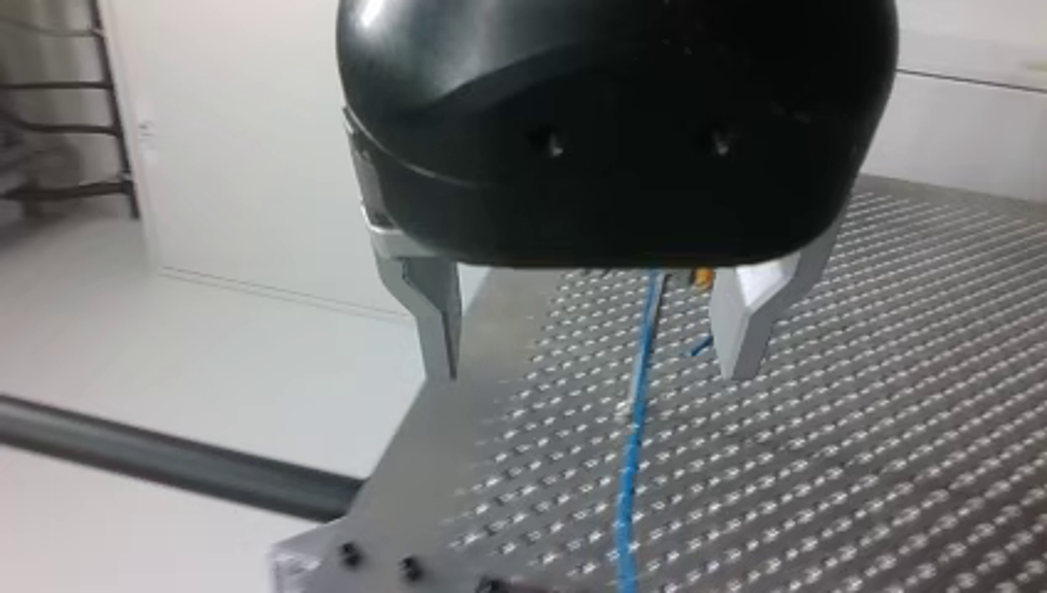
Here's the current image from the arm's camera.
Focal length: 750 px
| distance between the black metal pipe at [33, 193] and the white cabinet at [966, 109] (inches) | 81.0 |
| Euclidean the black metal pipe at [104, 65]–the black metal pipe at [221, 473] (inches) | 68.4 |
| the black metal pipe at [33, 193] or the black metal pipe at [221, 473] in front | black metal pipe at [221, 473] |
